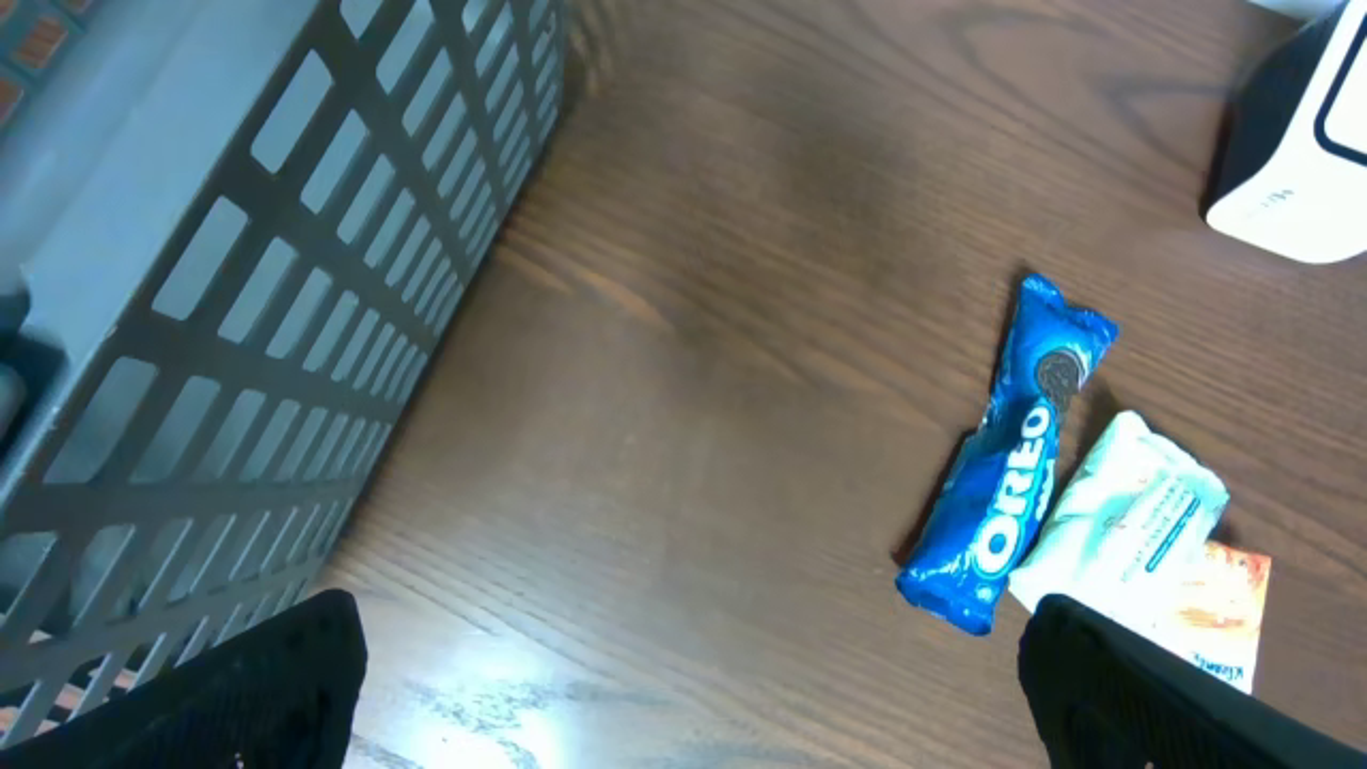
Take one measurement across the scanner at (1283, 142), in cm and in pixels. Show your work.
Real span ≈ 12.3 cm
Edges: (1283, 43), (1283, 255)
Apparent span = 255 - 43 = 212 px
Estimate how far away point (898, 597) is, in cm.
37.2
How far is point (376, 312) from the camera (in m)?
0.260
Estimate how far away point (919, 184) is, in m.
0.409
